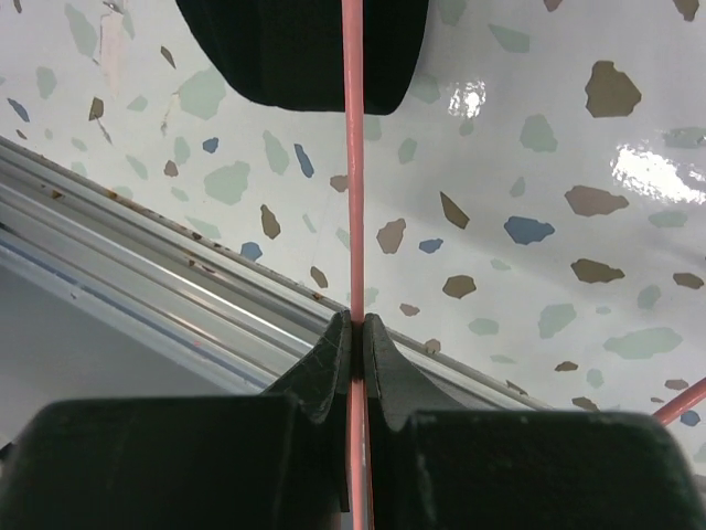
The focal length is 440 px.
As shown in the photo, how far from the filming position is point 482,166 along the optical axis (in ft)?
0.562

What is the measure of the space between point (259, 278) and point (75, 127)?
0.136m

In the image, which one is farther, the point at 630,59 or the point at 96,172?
the point at 96,172

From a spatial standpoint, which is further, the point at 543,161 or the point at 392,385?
the point at 543,161

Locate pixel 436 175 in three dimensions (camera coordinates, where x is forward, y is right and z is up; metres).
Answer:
(0.181, 0.031, 0.040)

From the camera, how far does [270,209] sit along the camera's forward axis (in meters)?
0.224

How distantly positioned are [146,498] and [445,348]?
0.209 m

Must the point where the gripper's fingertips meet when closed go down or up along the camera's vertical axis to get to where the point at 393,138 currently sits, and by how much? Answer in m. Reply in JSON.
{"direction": "up", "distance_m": 0.073}

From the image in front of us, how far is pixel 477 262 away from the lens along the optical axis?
0.194 meters

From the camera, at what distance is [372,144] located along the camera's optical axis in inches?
7.23

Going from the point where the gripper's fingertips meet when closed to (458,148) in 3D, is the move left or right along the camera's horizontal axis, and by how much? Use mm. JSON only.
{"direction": "right", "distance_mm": 40}

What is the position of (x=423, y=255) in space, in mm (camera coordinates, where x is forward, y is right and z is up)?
(203, 29, 8)

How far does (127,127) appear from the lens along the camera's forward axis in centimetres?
23.2

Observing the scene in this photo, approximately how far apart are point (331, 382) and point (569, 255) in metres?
0.131

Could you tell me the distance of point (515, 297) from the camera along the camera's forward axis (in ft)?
0.644

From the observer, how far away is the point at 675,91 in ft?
0.445

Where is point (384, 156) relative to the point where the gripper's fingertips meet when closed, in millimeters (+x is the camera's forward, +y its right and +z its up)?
(35, 11, 67)

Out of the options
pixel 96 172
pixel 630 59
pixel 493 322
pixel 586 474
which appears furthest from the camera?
pixel 96 172

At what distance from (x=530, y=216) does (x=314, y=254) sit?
108 mm

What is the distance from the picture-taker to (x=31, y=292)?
1.196 ft

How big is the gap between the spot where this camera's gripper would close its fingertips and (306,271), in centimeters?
9.4

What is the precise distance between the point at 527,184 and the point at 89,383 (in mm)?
438

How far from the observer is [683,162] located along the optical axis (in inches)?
5.70

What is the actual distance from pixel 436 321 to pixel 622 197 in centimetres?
10.1

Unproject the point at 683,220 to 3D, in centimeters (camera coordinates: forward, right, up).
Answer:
(15.4, 11.5, 1.8)

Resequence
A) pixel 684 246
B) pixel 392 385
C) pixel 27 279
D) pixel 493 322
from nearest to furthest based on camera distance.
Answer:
1. pixel 392 385
2. pixel 684 246
3. pixel 493 322
4. pixel 27 279

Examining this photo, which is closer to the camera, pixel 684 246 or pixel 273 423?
pixel 273 423
